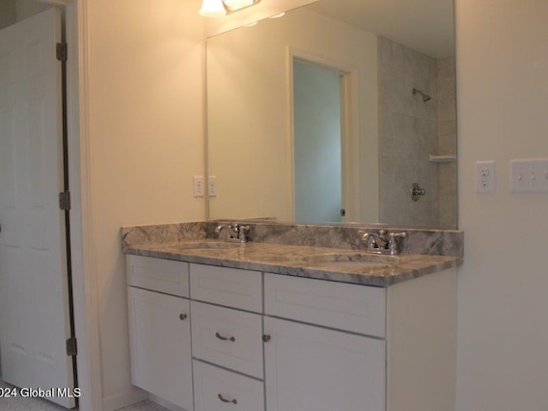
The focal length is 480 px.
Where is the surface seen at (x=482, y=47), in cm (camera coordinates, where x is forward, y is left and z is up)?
(171, -75, 57)

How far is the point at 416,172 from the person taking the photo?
1.93 meters

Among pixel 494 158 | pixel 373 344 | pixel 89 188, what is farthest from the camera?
pixel 89 188

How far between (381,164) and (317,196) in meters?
0.37

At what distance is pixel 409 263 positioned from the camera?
1.64 meters

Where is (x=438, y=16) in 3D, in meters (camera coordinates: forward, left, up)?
(1.82, -0.63, 0.72)

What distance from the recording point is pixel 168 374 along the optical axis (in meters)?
2.18

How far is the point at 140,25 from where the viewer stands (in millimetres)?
2406

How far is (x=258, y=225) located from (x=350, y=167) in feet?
1.98

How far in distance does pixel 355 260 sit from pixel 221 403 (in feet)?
2.58

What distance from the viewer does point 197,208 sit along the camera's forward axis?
8.77ft

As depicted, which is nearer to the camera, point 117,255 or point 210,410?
point 210,410

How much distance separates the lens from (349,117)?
2.17 metres

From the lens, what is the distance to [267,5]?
242cm

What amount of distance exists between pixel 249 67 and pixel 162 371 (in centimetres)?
160

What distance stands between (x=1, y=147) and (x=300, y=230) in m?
1.67

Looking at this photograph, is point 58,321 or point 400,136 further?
point 58,321

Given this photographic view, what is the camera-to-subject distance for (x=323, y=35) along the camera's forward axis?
88.3 inches

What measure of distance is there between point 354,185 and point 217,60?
3.62ft

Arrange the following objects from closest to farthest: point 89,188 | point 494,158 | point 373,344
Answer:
point 373,344
point 494,158
point 89,188

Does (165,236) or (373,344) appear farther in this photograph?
(165,236)

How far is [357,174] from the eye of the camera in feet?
7.03

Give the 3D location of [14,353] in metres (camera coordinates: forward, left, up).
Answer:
(2.62, 1.39, -0.80)
